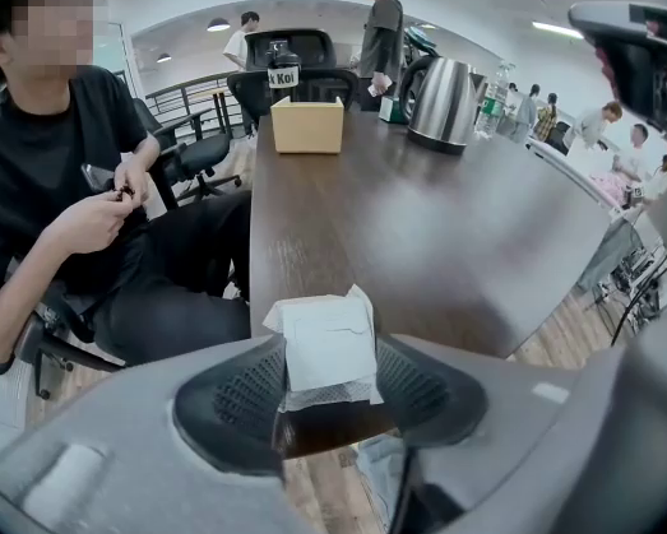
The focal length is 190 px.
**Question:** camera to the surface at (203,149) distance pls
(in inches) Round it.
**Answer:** That's 39 in.

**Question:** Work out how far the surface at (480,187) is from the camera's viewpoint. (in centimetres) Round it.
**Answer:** 27 cm.

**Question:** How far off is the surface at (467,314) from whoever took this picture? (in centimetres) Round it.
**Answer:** That's 14 cm.

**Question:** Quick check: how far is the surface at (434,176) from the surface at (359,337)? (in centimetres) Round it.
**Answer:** That's roughly 30 cm.

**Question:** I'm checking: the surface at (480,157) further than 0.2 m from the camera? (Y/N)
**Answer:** Y.

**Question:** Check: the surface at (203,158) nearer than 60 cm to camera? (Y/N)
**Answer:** N.

